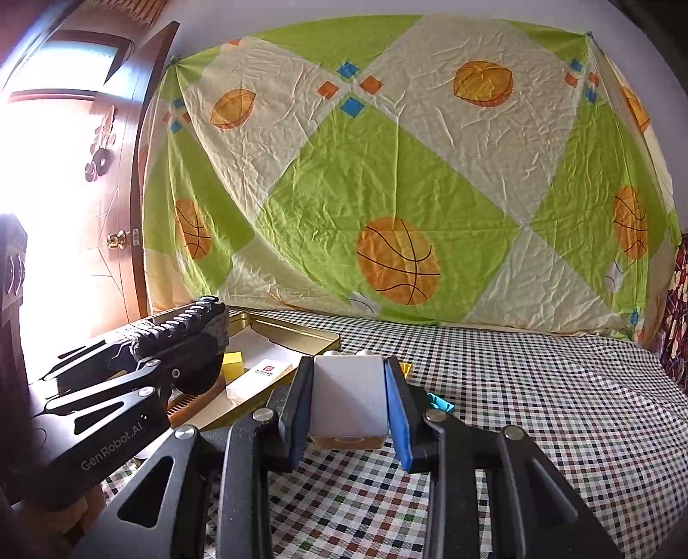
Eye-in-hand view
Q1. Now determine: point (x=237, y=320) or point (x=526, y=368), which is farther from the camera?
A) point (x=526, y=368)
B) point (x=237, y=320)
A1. B

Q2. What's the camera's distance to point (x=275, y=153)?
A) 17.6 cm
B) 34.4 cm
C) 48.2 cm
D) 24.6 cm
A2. C

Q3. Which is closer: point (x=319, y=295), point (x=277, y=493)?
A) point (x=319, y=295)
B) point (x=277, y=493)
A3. B

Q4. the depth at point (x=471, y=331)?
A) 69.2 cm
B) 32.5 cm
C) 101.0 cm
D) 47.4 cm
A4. D

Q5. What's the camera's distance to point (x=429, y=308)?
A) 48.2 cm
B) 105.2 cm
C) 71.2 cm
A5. A

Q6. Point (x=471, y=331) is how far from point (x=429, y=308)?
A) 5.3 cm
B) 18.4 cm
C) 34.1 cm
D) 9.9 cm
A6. D

